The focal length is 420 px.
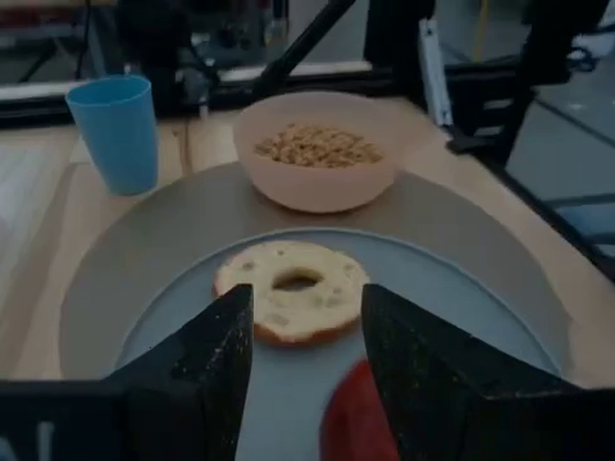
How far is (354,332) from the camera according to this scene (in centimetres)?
28.2

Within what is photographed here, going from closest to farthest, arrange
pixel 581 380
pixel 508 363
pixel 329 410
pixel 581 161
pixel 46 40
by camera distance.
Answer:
pixel 508 363, pixel 329 410, pixel 581 380, pixel 581 161, pixel 46 40

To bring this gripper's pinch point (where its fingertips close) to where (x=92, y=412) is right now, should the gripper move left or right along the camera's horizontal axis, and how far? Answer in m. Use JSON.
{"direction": "left", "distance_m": 0.020}

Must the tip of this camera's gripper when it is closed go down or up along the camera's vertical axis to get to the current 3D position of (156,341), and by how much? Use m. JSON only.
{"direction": "down", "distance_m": 0.054}

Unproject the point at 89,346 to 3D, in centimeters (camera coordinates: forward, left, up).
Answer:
(27.2, 15.0, -8.0)

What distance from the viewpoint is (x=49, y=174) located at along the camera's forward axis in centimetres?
45.3

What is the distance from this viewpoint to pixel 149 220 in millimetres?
386

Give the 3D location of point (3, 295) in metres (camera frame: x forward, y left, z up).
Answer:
(0.308, 0.241, -0.051)

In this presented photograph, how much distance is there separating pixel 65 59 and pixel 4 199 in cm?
337.1

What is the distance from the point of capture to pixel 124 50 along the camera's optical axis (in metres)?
0.54

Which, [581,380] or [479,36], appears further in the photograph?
[479,36]

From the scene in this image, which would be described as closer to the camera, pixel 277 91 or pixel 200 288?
pixel 200 288

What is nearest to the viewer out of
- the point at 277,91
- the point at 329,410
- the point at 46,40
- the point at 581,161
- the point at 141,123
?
the point at 329,410

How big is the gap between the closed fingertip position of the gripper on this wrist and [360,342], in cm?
17.8

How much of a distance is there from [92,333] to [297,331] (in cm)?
14.6

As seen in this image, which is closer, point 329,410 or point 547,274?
point 329,410

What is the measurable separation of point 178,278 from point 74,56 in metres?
3.51

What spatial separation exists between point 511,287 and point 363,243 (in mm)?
118

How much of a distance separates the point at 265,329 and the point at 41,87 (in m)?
0.66

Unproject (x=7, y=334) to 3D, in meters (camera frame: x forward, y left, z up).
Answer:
(0.279, 0.215, -0.075)

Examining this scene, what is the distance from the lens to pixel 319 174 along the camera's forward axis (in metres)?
0.34

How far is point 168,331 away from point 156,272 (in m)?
0.07

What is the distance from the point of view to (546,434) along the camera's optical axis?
0.05 m

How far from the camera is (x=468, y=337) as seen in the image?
0.08 meters

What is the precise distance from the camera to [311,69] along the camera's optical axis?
2.277 ft

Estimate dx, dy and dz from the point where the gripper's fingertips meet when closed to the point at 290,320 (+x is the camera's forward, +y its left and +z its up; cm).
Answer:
(16.0, 1.4, -3.9)

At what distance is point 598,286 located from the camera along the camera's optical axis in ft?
1.12
